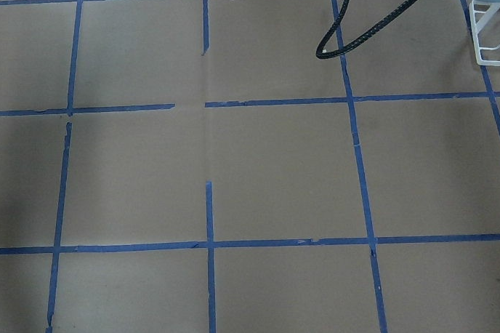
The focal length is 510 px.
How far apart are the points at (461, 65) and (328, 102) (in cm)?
24.7
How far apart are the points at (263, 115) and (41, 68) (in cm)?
41.5
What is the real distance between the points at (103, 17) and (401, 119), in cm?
57.2
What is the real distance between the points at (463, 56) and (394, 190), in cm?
29.1
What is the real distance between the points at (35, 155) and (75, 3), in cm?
31.5
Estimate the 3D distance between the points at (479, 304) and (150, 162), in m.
0.54
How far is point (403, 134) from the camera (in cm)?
84.0
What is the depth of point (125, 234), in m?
0.80
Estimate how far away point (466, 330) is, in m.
0.72
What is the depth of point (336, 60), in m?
0.91
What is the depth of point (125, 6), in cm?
98.1
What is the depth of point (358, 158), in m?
0.83
